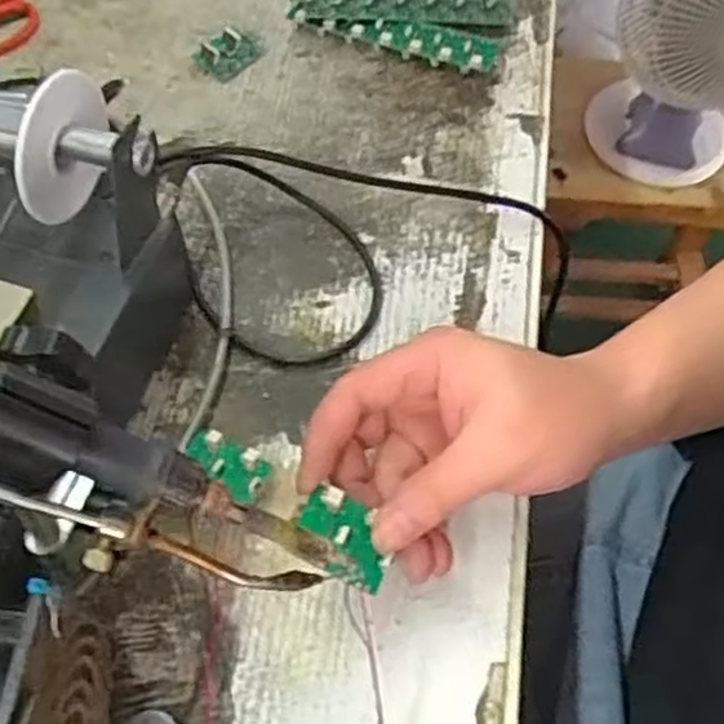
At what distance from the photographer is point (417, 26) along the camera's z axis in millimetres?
521

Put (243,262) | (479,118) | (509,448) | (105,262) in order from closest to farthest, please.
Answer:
(509,448) → (105,262) → (243,262) → (479,118)

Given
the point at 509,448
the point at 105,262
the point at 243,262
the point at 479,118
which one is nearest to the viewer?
the point at 509,448

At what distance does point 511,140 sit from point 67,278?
0.27m

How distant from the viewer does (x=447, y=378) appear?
13.60 inches

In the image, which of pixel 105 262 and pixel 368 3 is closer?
pixel 105 262

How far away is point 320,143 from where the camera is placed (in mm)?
498

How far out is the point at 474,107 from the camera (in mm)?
512

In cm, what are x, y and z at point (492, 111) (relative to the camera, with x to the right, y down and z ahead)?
(7.9, -15.2, 51.2)

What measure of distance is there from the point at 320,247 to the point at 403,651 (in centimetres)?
21.0

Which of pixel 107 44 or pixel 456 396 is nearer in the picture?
pixel 456 396

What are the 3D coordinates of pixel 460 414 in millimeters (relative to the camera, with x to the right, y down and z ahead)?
(39, 21, 344)

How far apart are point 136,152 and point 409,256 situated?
0.17 metres

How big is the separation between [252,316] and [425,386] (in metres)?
0.13

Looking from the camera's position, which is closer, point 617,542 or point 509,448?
point 509,448

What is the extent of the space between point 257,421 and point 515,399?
0.13 meters

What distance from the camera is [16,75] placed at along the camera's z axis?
1.700 ft

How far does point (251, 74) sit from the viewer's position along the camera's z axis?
522 mm

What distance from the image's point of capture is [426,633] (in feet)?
1.20

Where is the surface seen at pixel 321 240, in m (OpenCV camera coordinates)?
(-0.022, -0.066, 0.461)

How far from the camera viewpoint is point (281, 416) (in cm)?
41.3

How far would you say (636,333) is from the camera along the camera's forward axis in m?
0.40

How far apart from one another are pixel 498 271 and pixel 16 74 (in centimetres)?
32.8
